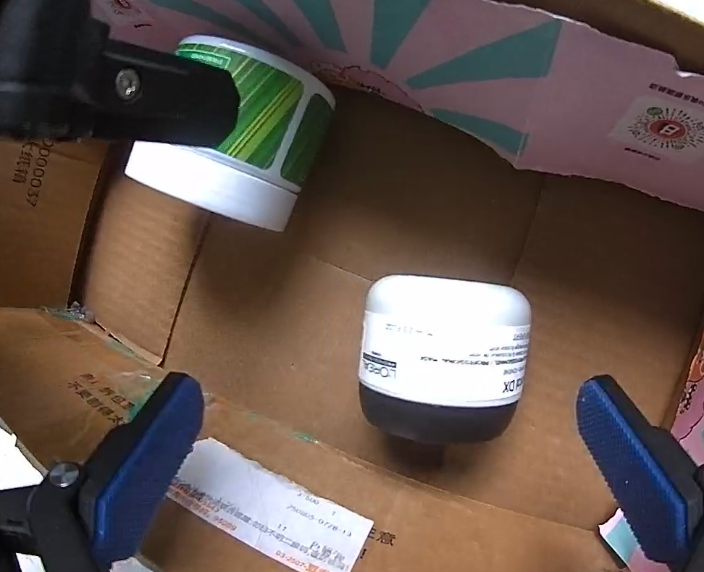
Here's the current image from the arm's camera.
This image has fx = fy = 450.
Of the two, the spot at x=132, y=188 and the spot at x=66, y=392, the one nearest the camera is the spot at x=66, y=392.
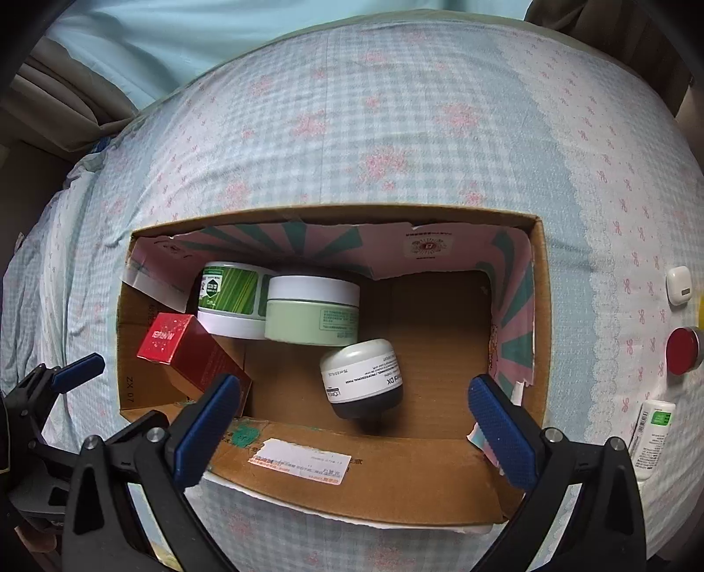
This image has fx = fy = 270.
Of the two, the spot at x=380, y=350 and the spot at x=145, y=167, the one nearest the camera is the spot at x=380, y=350.
